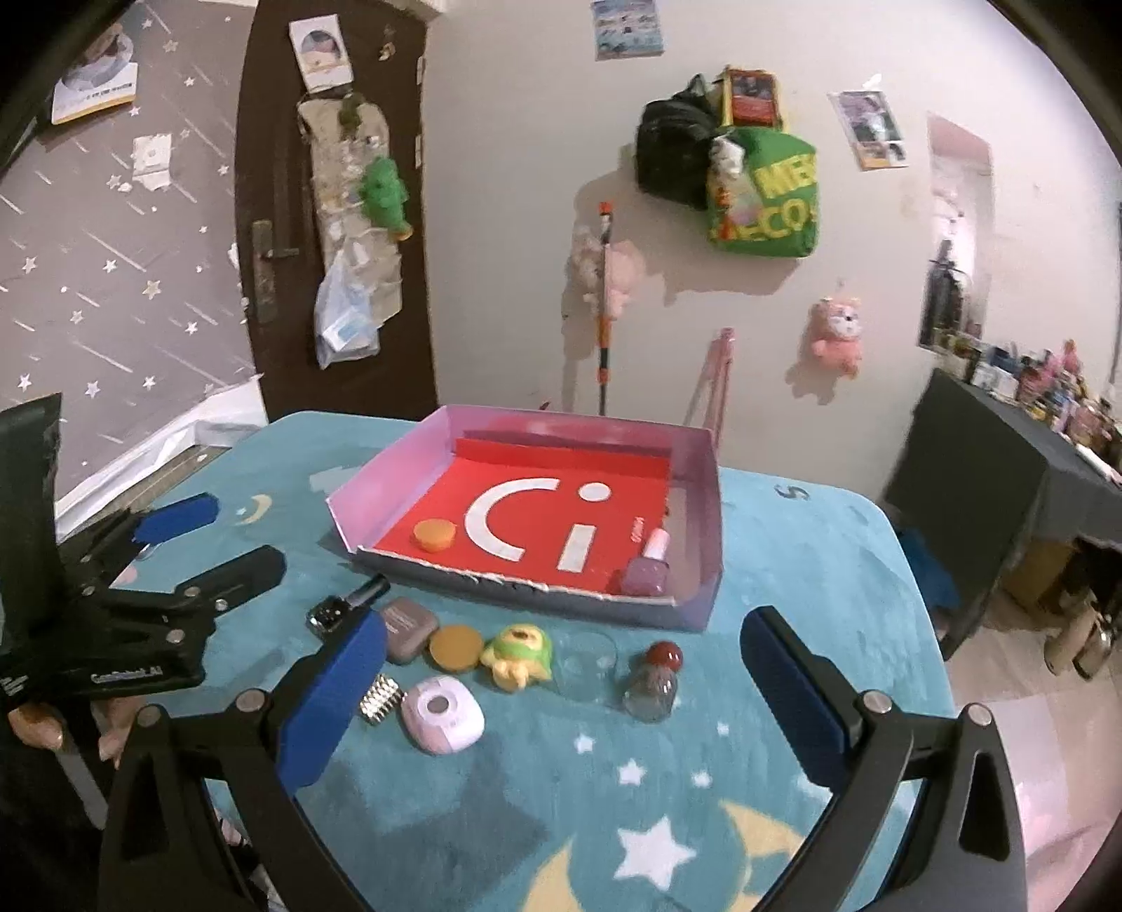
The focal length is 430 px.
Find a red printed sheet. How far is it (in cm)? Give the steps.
Position in the image: (539, 514)
Edges: (413, 505), (658, 526)
Size in pixels = sqrt((658 - 413)**2 + (526 - 505)**2) = 246 px
Actual size ~ 25.1 cm
Depth = focal length * actual size / size in pixels = 430 * 25.1 / 246 = 43.9 cm
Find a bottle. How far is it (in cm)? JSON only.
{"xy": [644, 577], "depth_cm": 31.9}
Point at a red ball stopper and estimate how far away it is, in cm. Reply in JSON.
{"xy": [664, 654], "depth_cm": 25.5}
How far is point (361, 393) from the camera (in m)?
1.21
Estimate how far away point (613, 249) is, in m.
1.13
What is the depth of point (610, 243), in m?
1.15
